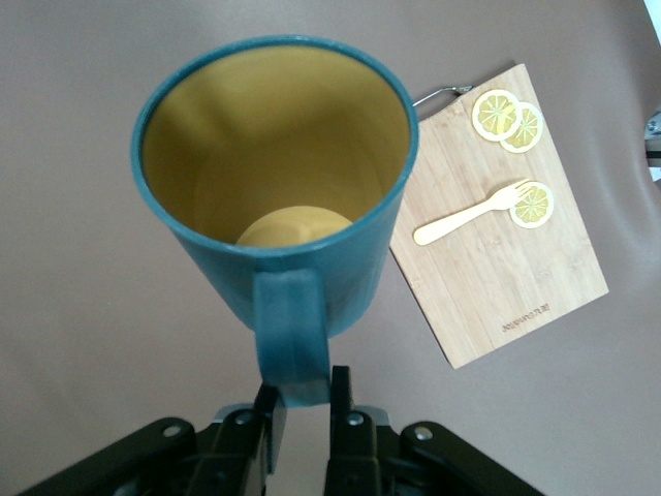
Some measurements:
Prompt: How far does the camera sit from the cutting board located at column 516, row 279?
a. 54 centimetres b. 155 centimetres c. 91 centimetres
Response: a

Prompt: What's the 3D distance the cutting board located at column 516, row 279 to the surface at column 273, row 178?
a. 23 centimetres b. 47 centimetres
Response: b

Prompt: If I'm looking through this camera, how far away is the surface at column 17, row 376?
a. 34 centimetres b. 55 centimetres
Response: b

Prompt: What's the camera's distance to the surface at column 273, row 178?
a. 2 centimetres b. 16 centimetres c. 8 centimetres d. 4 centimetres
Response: b

